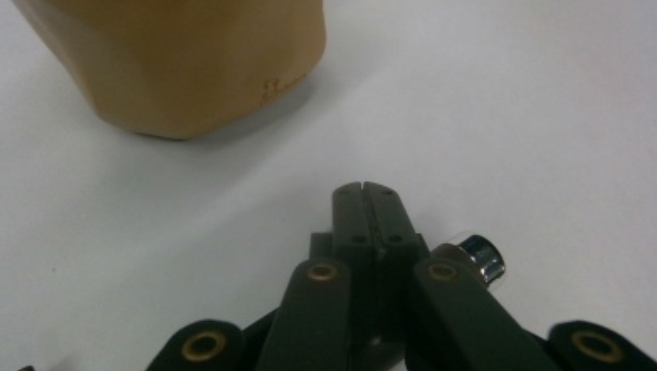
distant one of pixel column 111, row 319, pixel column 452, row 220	pixel column 452, row 220
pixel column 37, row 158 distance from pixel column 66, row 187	0.013 m
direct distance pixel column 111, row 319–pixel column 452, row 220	0.107 m
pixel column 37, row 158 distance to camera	0.103 m
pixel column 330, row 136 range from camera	0.129 m
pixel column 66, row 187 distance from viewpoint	0.102 m
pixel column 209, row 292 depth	0.099 m
